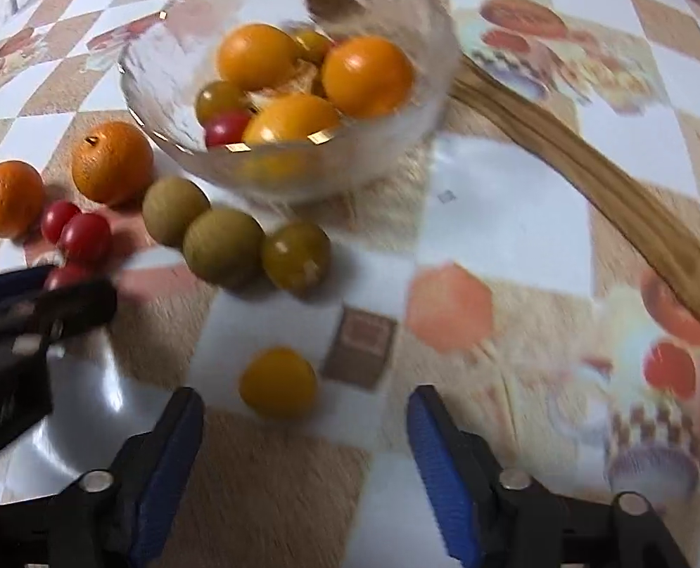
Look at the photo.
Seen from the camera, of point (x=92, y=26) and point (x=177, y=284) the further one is point (x=92, y=26).
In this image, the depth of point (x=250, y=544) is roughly eleven centimetres.
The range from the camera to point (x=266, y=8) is eighteen centimetres.
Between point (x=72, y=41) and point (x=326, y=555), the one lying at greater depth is point (x=72, y=41).
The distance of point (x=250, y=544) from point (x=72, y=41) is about thirty-five centimetres.
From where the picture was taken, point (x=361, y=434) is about thirteen centimetres away.
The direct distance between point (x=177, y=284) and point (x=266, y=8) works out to fourteen centimetres.
